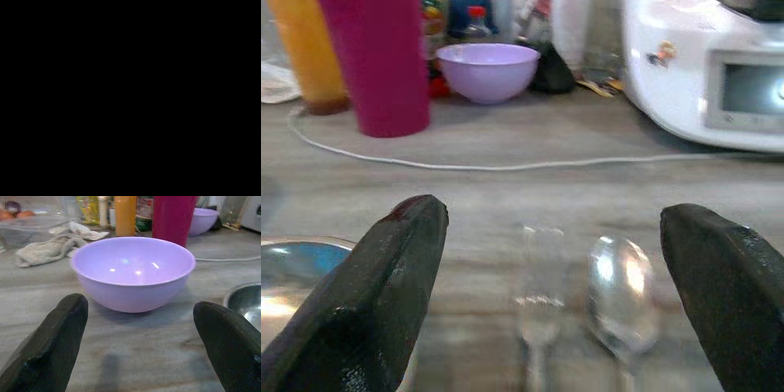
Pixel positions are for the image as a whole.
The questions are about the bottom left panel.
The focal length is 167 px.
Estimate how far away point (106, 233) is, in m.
0.460
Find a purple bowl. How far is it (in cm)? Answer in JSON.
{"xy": [132, 271], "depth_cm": 23.9}
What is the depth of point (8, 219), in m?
0.417
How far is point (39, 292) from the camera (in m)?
0.237
